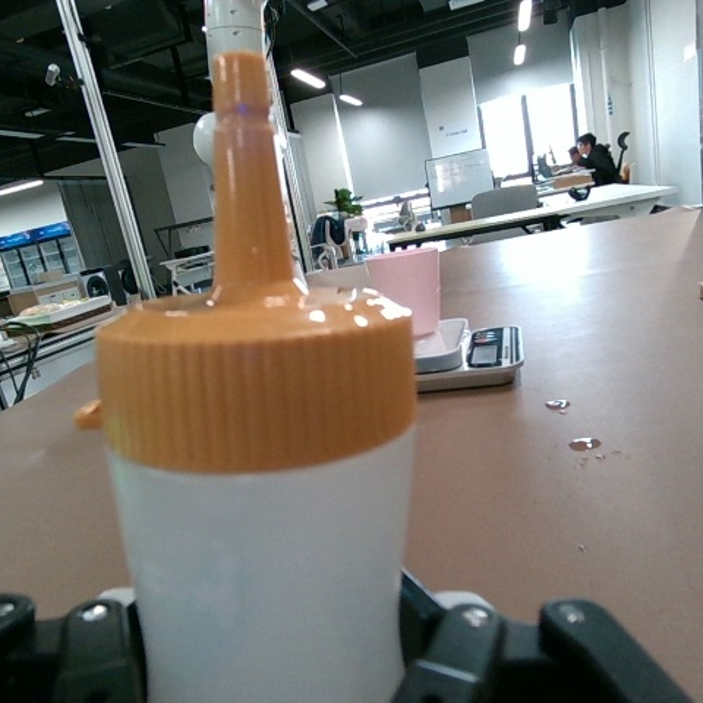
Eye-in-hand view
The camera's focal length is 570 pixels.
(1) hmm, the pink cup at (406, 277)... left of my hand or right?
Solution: Right
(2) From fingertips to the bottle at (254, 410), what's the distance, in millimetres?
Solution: 104 mm
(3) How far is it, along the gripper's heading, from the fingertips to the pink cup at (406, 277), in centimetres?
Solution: 39.3 cm
